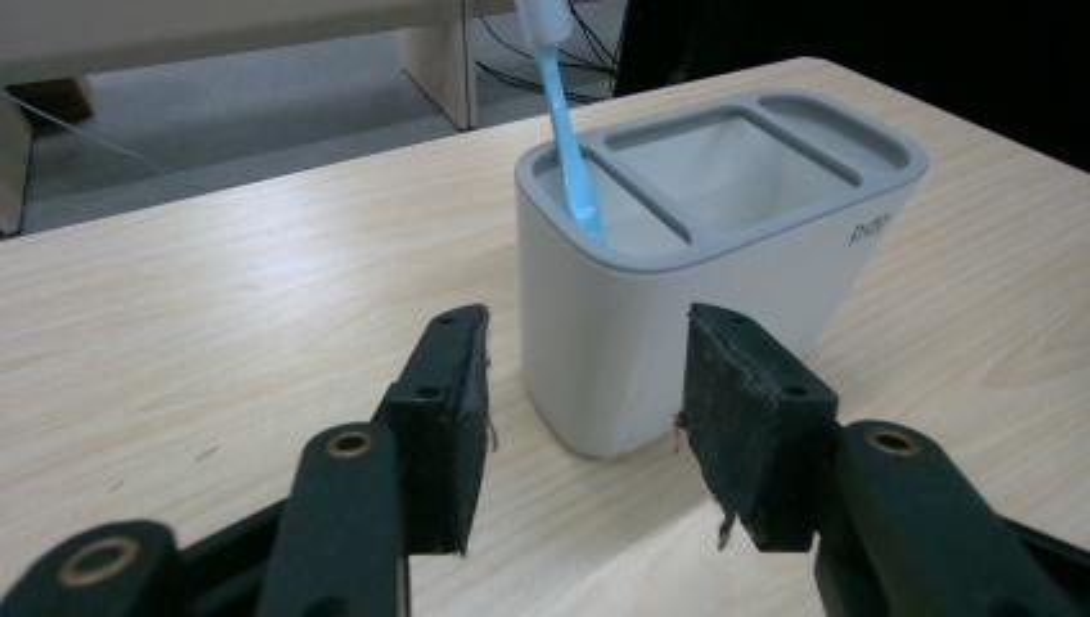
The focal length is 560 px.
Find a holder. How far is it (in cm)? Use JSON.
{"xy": [718, 271], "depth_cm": 16.7}
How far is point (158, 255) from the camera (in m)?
0.320
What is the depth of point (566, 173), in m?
0.200
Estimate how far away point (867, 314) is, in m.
0.309
